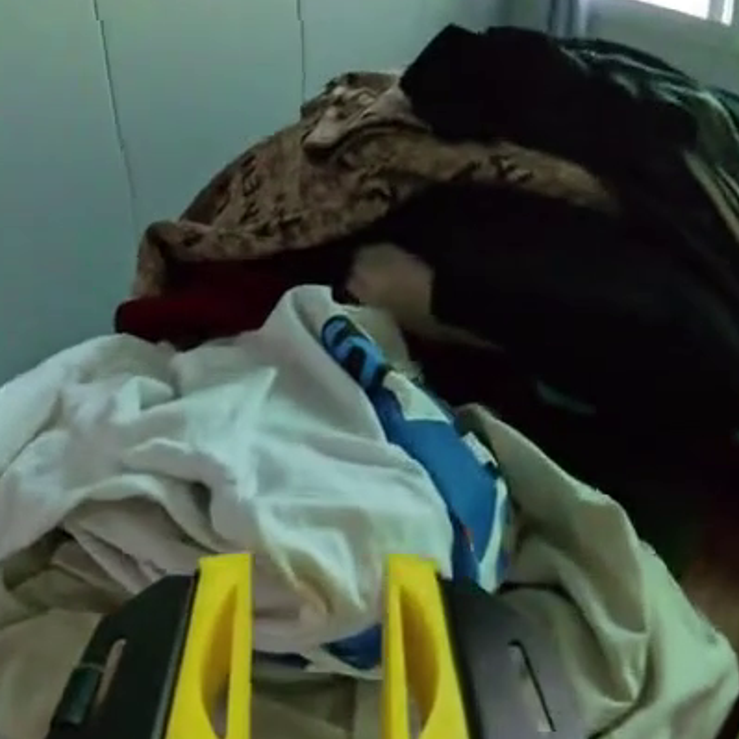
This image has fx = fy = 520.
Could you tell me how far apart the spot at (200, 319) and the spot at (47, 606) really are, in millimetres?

Around 342 millimetres

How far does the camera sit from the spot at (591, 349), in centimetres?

Around 47.5 centimetres

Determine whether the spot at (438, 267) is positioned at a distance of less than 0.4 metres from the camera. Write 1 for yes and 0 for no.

0

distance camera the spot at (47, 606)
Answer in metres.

Around 0.305 metres

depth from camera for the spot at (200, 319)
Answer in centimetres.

Around 56.3 centimetres

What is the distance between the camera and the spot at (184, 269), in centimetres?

Around 63.7 centimetres

